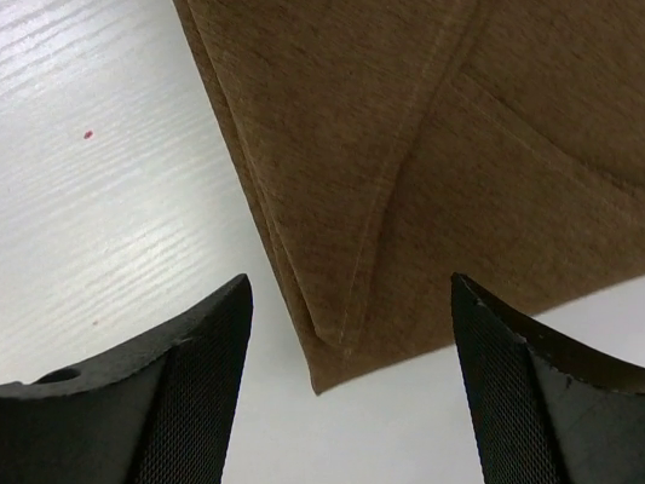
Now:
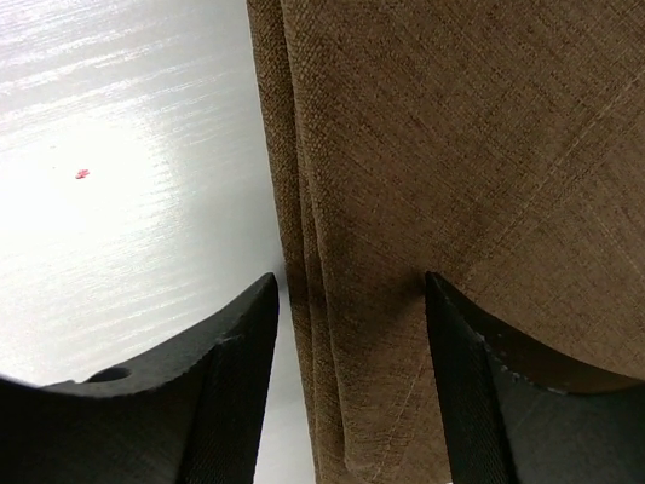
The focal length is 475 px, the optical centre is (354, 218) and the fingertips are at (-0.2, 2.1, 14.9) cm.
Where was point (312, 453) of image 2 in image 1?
[293, 327]
